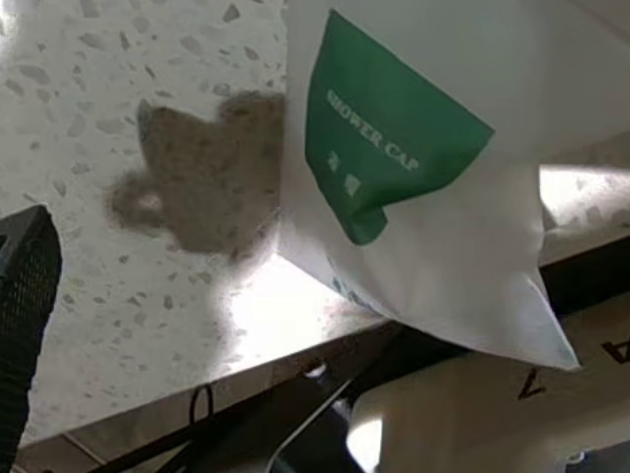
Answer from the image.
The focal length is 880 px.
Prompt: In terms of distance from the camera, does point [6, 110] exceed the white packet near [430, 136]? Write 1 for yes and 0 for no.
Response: 1

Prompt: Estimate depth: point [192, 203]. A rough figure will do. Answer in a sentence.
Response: From the look of it, point [192, 203] is 0.18 m from the camera.

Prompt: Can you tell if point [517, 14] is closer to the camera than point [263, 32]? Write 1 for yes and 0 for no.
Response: 1

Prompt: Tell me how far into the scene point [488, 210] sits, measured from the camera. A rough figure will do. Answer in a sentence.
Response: Point [488, 210] appears at a camera distance of 0.14 m.

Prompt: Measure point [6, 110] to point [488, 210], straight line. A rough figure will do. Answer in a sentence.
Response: A straight line from point [6, 110] to point [488, 210] would be 0.09 m long.

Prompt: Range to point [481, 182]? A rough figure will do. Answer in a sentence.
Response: Seen from the camera, point [481, 182] lies at a depth of 0.13 m.

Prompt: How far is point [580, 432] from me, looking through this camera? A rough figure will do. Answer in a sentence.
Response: The depth of point [580, 432] is 0.25 m.

